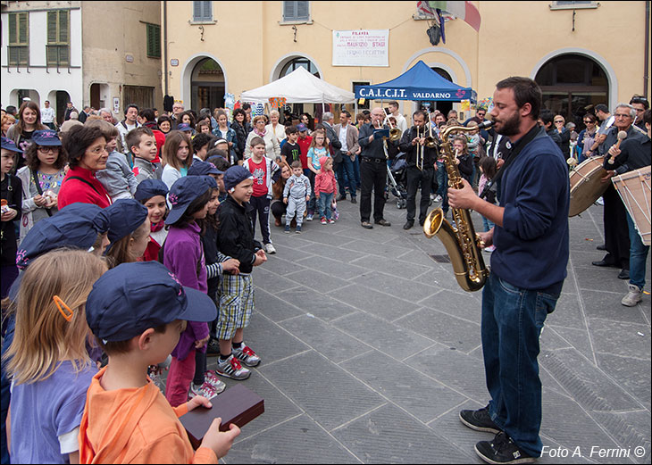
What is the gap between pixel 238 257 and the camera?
4.08 m

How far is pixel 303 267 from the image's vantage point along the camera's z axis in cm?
680

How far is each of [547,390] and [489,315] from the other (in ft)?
3.49

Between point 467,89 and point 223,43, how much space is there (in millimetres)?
10917

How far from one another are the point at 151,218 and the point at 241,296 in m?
0.88

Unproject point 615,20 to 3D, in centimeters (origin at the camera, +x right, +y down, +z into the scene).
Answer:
(781, -573, 1508)

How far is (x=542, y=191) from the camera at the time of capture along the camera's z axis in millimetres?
2738

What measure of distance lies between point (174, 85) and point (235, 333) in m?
18.6

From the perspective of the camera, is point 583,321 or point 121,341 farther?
point 583,321

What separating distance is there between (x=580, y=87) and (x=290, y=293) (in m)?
14.1

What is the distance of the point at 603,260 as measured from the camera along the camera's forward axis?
6.90 meters

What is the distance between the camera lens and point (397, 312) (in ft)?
17.4

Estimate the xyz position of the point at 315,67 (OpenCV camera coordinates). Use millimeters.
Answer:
(-353, -5684, 19234)

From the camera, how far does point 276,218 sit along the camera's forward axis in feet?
29.8

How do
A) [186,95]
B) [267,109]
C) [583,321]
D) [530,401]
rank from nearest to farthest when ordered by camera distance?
[530,401] → [583,321] → [267,109] → [186,95]

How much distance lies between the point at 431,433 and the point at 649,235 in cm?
320

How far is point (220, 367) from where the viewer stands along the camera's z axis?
4090 millimetres

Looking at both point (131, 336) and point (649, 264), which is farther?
point (649, 264)

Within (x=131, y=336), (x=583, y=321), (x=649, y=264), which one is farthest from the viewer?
(x=649, y=264)

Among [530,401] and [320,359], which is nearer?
[530,401]

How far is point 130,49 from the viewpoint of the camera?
22.7 m

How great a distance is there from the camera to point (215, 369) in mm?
4184

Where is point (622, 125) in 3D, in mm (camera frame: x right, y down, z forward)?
(3274, -1181, 6164)
